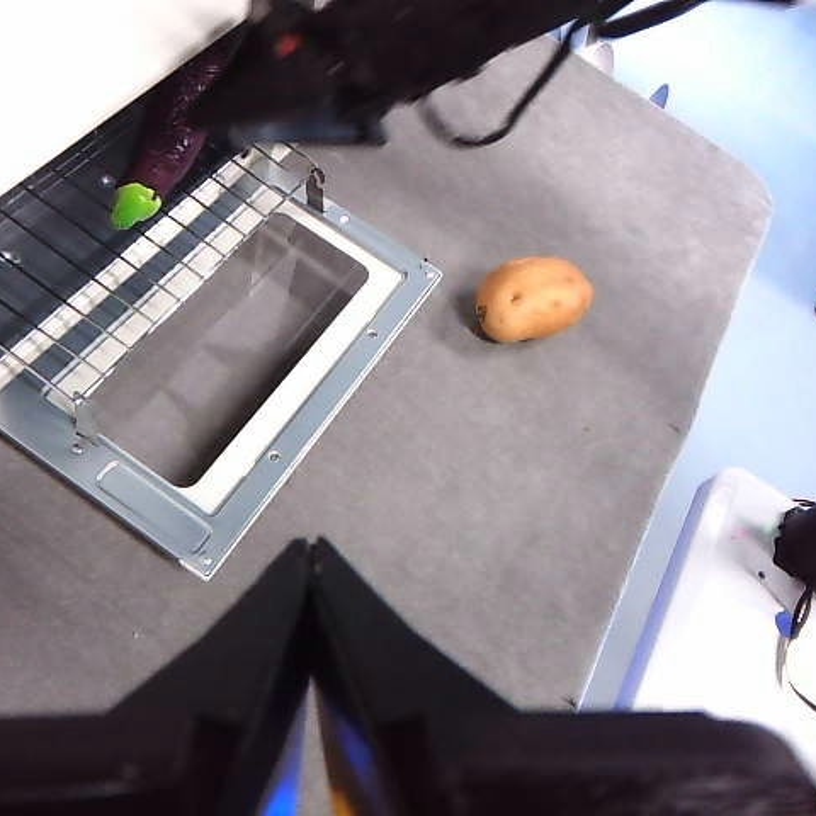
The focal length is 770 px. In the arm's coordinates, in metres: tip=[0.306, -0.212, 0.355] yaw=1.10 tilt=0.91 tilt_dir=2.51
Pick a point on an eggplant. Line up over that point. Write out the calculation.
Eggplant: at (170, 143)
Where the gripper would land: (183, 791)
Offset right in the picture ≈ -0.040 m
Offset up in the picture ≈ 0.344 m
Picture right, in the arm's axes = (cos(yaw), sin(yaw)) = (cos(1.10), sin(1.10)) = (0.454, 0.891)
Picture up, in the arm's axes = (-sin(yaw), cos(yaw)) = (-0.891, 0.454)
Move = offset right × picture right + offset up × picture up = -0.040 × (0.454, 0.891) + 0.344 × (-0.891, 0.454) = (-0.325, 0.121) m
Goal = tip + move = (0.306, -0.212) + (-0.325, 0.121) = (-0.019, -0.091) m
Length of the move = √((-0.325)² + 0.121²) = 0.347 m
Already lined up (within 0.02 m)? 0.347 ≥ 0.02, so no
